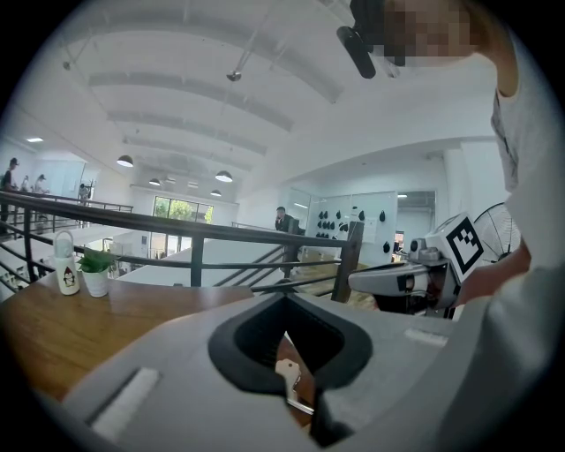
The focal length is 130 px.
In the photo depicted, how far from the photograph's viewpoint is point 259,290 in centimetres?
86.7

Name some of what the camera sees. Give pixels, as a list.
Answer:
- clip (286, 375)

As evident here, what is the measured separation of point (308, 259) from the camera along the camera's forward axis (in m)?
3.999

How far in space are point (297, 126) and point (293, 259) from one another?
3.149m

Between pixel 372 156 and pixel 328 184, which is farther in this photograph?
pixel 328 184

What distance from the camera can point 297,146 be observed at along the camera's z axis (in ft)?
8.928

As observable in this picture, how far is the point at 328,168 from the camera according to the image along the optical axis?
6.800 ft

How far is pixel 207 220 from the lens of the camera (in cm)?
550.5

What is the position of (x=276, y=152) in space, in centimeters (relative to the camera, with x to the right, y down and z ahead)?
(-19.6, -212.6, 349.0)

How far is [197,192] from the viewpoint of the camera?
200.96 inches

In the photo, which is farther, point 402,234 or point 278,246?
point 402,234

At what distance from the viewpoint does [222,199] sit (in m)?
5.797

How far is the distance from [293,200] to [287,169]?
1192 millimetres

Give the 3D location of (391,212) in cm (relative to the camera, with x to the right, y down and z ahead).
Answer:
(250.4, -34.3, 259.7)

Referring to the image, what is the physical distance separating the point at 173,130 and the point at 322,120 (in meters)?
4.018

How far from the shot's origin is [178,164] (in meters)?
4.168

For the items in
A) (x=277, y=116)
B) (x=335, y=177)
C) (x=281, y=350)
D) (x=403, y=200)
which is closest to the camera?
(x=281, y=350)

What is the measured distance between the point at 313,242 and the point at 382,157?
1550 millimetres
